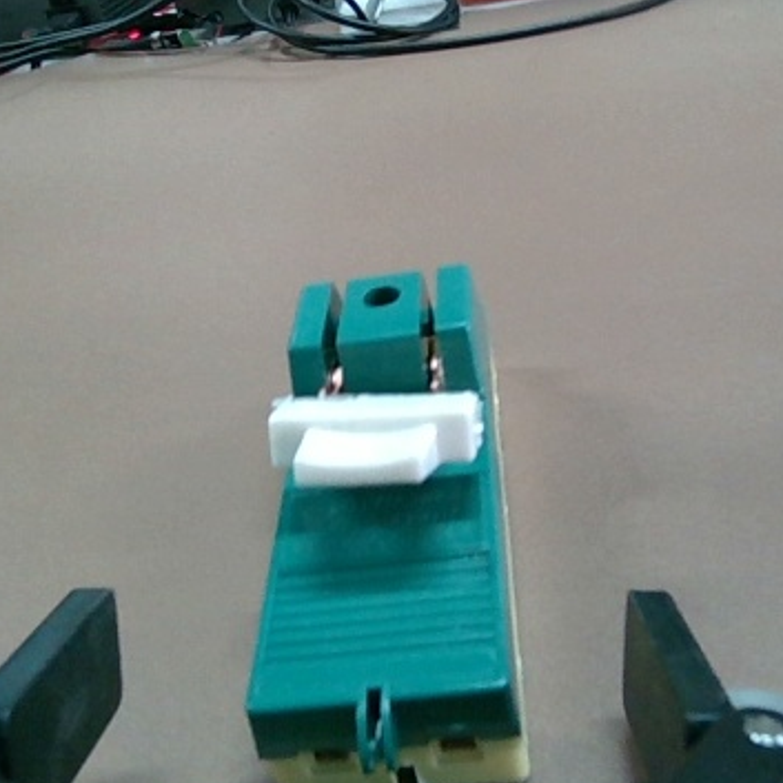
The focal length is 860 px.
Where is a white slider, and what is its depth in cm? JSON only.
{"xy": [371, 438], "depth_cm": 15.4}
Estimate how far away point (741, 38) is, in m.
0.45
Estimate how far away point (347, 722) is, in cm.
13.7
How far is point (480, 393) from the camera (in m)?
0.19
